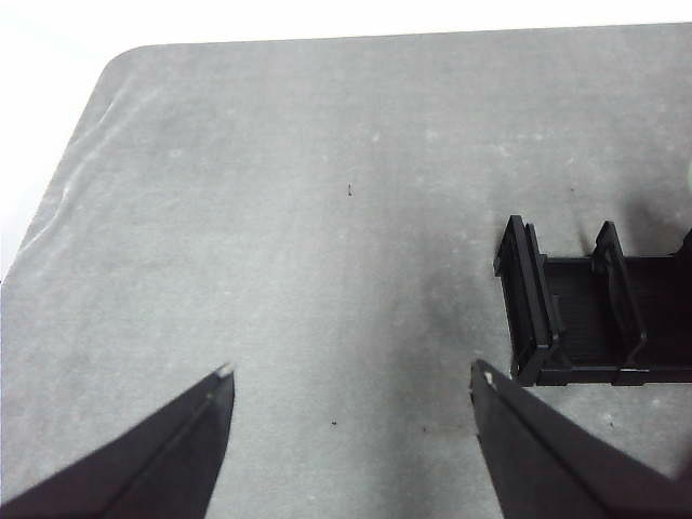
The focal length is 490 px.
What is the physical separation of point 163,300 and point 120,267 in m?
0.066

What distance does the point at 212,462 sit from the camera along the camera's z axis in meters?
0.106

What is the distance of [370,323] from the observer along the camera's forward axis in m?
0.449

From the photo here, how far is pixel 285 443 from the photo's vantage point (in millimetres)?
395

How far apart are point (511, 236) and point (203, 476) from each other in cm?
35.6

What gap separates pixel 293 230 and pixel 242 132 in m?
0.170

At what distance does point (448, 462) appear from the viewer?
0.379 m

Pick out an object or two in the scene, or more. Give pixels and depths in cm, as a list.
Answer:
- rack [585,324]: 43.0 cm

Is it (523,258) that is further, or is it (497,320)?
(497,320)

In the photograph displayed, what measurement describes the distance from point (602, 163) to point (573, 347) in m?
0.231

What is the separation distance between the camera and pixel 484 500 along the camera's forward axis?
364mm

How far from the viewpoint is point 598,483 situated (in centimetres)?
7.2

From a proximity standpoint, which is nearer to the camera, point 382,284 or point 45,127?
point 382,284

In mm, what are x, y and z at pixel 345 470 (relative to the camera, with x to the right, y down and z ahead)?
(-7, 163, 381)

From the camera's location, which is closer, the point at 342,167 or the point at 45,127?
the point at 342,167

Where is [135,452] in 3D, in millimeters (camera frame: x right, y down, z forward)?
(-36, 32, 82)

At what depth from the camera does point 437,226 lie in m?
0.504

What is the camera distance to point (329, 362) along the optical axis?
430 millimetres
